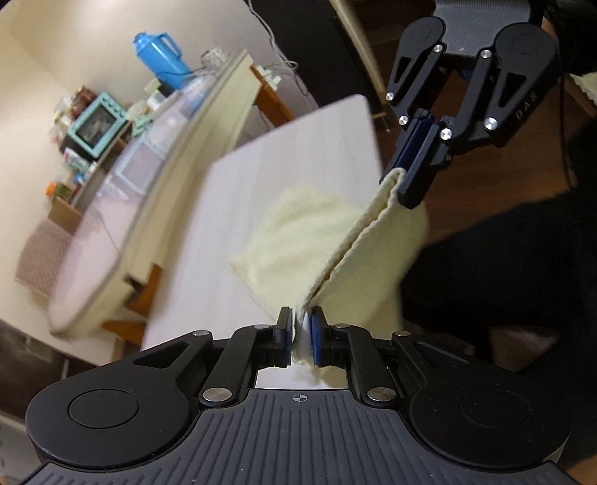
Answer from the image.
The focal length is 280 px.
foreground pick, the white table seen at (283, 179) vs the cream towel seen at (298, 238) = The cream towel.
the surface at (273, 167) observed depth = 41 centimetres.
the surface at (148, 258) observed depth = 42 centimetres.
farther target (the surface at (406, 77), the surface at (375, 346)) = The surface at (406, 77).
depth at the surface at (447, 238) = 37 centimetres.
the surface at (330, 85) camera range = 108 centimetres.
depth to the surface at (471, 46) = 11 centimetres.
